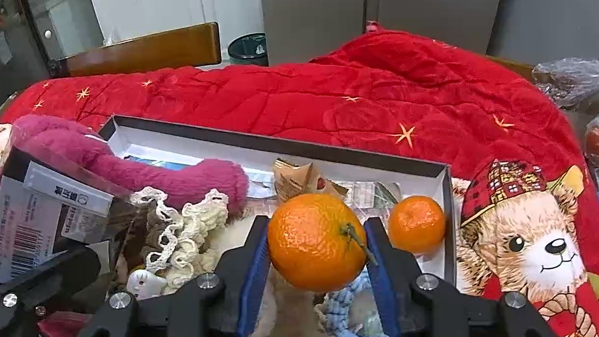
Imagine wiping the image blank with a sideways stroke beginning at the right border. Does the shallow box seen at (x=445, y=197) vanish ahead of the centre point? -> yes
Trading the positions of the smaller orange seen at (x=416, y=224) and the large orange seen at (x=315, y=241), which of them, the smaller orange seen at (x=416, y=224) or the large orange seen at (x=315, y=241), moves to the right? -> the large orange
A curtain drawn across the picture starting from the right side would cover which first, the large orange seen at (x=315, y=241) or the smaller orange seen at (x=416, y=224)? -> the smaller orange
